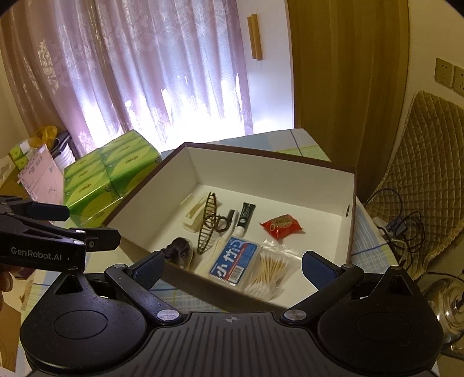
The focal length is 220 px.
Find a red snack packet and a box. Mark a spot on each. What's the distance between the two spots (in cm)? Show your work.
Red snack packet: at (282, 225), depth ≈ 36.0 cm
Box: at (126, 172), depth ≈ 43.8 cm
Offset in the image plane ≈ 33.7 cm
Depth offset = 43.8 - 36.0 = 7.8 cm
Straight-line distance = sqrt(offset in the image plane^2 + depth offset^2) = sqrt(33.7^2 + 7.8^2) = 34.6 cm
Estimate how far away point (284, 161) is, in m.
0.362
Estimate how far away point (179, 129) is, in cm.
148.1
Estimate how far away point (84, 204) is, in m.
0.396
